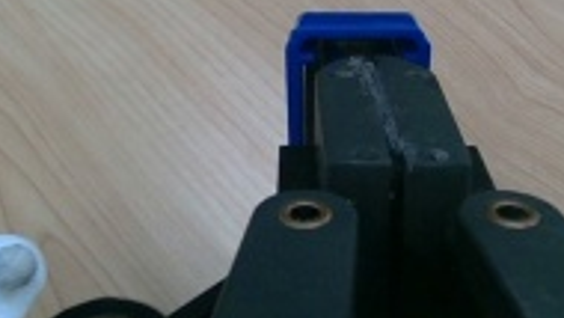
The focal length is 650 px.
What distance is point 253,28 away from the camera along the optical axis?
11.27 inches

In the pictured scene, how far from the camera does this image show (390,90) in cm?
9.6

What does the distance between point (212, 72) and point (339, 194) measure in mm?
198

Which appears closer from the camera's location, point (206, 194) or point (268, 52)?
point (206, 194)

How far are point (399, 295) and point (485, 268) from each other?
19mm

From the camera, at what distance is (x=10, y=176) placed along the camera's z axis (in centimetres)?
24.6

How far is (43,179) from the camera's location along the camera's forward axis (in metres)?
0.245

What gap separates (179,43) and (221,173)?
0.238 ft

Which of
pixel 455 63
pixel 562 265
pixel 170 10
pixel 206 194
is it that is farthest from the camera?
pixel 170 10

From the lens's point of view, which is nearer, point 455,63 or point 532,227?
point 532,227

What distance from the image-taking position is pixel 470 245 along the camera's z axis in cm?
7.0

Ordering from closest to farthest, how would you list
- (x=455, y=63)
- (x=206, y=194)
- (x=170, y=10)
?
(x=206, y=194) → (x=455, y=63) → (x=170, y=10)

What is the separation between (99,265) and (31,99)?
84 mm

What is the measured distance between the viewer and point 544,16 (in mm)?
284

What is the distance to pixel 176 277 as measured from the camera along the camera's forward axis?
0.221 metres

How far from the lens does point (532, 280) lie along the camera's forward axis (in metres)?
0.062

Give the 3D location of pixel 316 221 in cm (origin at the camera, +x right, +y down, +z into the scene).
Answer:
(0.4, 0.7, 7.3)

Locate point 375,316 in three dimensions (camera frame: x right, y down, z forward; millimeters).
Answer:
(12, 20, 84)

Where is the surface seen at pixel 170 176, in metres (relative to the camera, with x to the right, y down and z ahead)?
(-0.040, 0.006, 0.243)

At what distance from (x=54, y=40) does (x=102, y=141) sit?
0.064m

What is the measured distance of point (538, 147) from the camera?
0.244m
